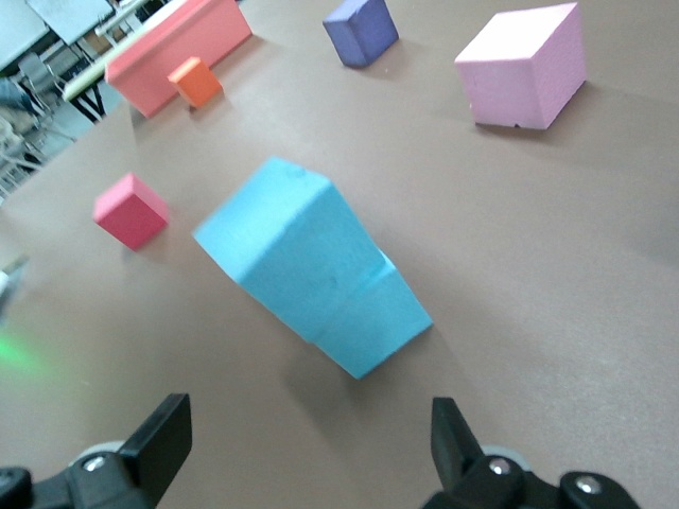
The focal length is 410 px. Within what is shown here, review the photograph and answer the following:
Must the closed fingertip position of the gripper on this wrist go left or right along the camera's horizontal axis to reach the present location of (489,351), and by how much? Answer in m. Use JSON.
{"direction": "right", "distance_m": 0.092}

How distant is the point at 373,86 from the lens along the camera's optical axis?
48.1cm

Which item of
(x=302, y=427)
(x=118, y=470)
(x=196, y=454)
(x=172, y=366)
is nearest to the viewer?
(x=118, y=470)

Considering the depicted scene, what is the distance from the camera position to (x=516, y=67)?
280 mm

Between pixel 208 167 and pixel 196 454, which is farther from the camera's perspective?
pixel 208 167

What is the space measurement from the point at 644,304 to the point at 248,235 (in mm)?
196

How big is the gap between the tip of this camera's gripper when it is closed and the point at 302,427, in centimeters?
10.3

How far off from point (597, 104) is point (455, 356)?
21.7cm

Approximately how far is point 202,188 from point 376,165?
268mm

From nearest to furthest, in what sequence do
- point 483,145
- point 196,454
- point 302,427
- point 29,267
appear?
point 302,427, point 196,454, point 483,145, point 29,267

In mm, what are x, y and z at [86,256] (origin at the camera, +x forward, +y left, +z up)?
(599, 376, 0)

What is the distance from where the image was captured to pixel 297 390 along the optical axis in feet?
0.90

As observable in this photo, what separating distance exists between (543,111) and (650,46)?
10.1 cm

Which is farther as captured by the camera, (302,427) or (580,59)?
(580,59)

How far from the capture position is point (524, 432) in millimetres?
193

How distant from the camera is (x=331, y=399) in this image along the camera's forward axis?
0.26 meters

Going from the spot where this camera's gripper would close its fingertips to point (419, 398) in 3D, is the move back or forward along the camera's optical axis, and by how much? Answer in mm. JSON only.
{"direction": "forward", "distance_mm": 66}

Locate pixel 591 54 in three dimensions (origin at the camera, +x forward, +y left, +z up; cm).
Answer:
(33.2, -20.4, 16.5)

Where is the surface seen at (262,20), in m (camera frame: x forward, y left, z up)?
(0.938, 0.183, 0.543)

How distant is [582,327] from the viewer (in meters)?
0.21

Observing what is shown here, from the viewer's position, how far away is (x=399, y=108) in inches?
16.73

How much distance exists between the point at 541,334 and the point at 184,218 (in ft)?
1.42

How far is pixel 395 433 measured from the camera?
22.4cm

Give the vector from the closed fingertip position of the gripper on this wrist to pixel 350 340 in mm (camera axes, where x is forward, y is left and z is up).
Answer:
(67, -16, 12)

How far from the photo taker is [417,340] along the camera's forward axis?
253mm

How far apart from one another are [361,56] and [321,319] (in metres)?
0.41

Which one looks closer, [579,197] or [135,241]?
[579,197]
